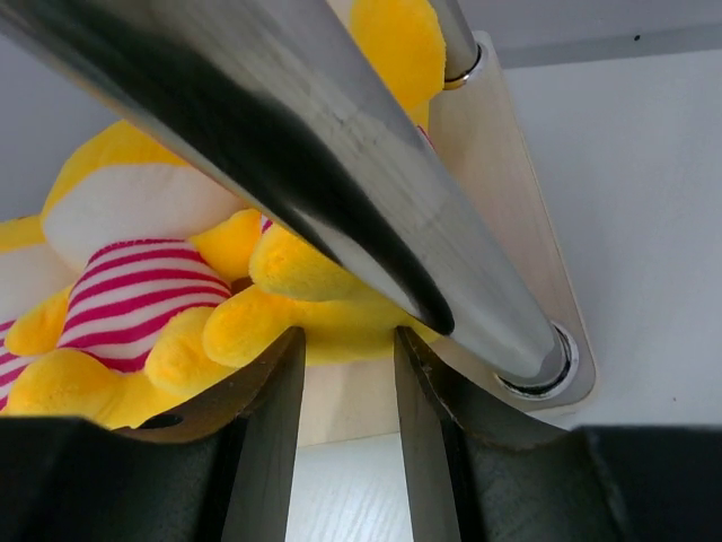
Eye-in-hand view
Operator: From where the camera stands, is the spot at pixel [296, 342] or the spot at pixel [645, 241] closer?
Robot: The spot at pixel [296, 342].
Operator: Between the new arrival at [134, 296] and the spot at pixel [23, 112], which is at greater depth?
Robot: The spot at pixel [23, 112].
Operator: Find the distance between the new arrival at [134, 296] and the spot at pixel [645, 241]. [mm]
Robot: 240 mm.
